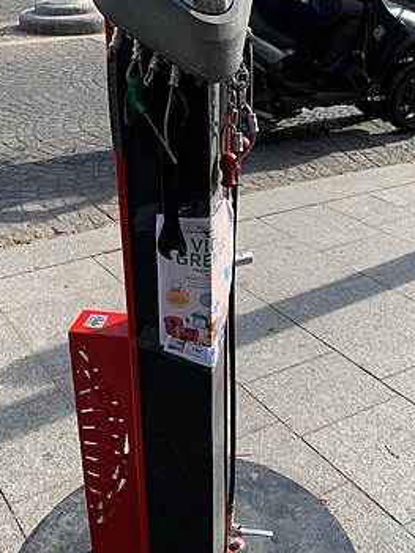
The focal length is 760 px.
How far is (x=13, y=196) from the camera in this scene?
18.4 feet

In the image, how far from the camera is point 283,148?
22.5 feet

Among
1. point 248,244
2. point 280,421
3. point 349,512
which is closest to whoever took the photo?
point 349,512

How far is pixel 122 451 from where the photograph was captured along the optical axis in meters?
2.20

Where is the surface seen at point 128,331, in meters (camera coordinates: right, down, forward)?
(-0.21, 0.15, 1.99)

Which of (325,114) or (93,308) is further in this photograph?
(325,114)

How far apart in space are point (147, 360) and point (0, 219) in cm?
357

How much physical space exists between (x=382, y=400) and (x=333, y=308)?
855mm

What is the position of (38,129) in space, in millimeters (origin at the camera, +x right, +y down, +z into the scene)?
(-1586, -1377, 7122)

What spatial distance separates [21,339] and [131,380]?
1.82 metres

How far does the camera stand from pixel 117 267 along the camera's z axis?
4468 millimetres

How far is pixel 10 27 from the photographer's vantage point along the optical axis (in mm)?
11950

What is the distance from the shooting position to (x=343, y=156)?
264 inches

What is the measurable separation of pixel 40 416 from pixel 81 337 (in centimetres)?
118

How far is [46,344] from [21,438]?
0.75m

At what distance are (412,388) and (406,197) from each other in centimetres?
262

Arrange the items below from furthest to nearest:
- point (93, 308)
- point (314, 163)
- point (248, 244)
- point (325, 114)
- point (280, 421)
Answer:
point (325, 114)
point (314, 163)
point (248, 244)
point (93, 308)
point (280, 421)

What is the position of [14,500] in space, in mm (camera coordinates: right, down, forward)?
(-683, 795, 2678)

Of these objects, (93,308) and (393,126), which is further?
(393,126)

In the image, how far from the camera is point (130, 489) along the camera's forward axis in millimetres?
2222

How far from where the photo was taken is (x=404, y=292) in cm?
418

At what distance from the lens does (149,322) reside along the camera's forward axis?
6.24 ft

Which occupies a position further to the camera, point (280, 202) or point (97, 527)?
point (280, 202)
